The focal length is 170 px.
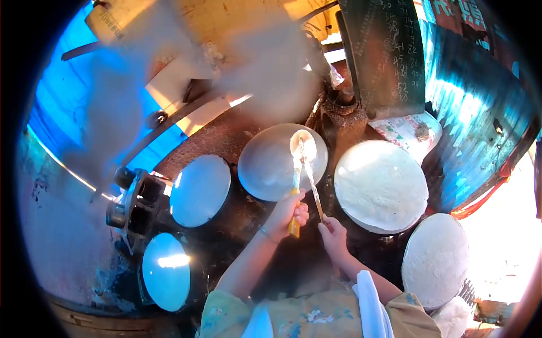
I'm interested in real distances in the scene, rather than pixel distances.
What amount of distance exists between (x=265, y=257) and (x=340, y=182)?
0.373 metres

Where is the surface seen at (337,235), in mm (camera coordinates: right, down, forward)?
(136, 137, 401)

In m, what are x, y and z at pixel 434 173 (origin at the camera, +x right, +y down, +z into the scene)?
(1.117, -0.045, 0.915)

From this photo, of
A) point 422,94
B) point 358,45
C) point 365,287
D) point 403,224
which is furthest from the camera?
point 422,94

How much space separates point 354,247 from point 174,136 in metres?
1.230

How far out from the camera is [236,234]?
0.822 m

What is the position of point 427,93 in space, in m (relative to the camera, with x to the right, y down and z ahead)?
(0.887, -0.530, 0.678)

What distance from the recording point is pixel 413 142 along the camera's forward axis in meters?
0.696

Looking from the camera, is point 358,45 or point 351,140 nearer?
point 358,45

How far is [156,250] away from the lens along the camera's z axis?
1.969ft

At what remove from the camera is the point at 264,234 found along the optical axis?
338mm

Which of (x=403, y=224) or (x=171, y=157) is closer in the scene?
(x=403, y=224)

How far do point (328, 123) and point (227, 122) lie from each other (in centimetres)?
57.9

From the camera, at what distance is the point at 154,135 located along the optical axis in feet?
2.222

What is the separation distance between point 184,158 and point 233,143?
32.6 centimetres

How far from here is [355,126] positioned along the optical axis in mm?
790

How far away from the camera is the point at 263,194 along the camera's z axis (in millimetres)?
638

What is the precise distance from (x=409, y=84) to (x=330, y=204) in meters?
0.887

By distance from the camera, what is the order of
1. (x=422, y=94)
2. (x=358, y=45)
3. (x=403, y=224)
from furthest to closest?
(x=422, y=94), (x=358, y=45), (x=403, y=224)

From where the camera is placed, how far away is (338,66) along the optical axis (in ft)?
2.641

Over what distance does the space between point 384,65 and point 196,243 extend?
1.297 meters

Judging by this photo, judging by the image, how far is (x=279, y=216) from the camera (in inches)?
13.70
